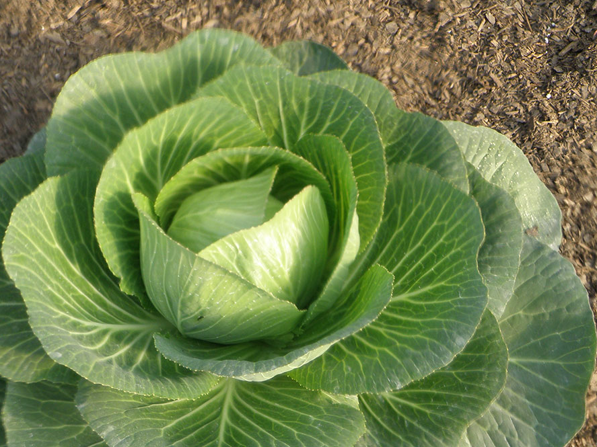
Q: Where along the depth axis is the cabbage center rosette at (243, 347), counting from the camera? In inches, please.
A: 27
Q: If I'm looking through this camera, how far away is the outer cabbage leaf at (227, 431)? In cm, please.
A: 66
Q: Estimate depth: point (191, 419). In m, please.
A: 0.67
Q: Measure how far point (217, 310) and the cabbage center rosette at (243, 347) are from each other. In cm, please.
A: 6
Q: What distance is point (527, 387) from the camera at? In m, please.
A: 0.72
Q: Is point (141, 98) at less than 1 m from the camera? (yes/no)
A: yes
